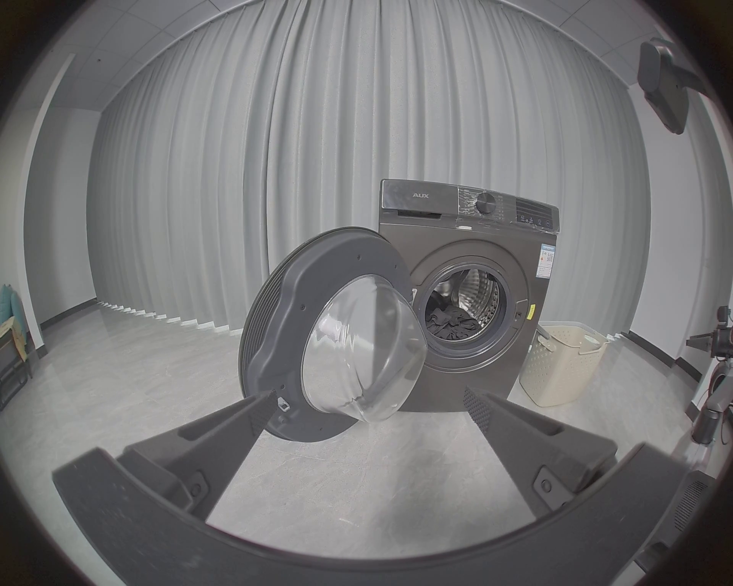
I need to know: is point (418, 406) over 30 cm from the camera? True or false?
True.
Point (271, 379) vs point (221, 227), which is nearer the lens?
point (271, 379)
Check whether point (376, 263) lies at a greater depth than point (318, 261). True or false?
True.
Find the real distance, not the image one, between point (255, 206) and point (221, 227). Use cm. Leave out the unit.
28.5
